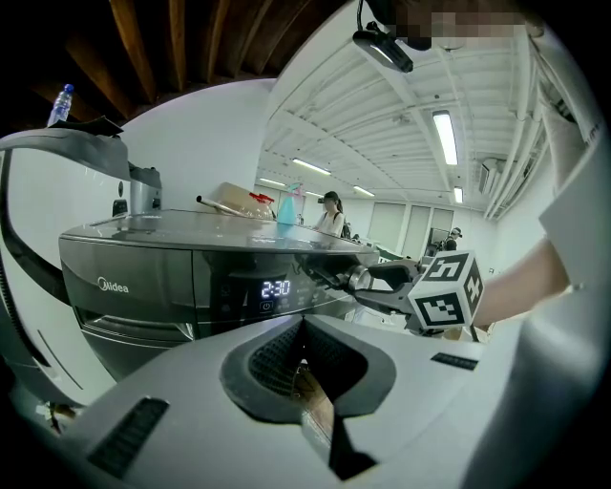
> between the lit display and the spot at (402,156) which is further from camera
Format: JSON
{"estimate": "spot at (402,156)"}
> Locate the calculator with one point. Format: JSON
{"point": null}
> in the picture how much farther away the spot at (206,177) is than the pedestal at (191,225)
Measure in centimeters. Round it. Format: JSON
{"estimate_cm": null}
